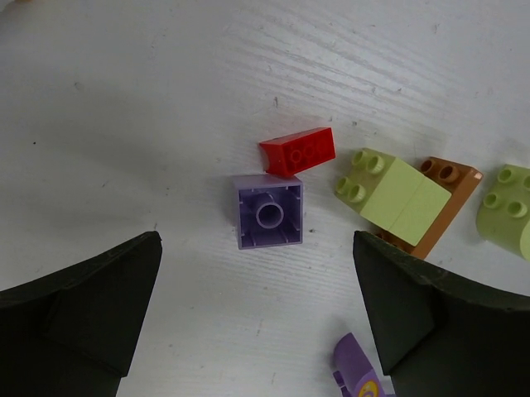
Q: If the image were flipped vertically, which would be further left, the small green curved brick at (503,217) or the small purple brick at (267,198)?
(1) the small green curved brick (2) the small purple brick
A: (2)
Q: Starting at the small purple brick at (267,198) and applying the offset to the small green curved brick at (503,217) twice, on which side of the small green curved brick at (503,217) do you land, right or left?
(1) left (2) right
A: (2)
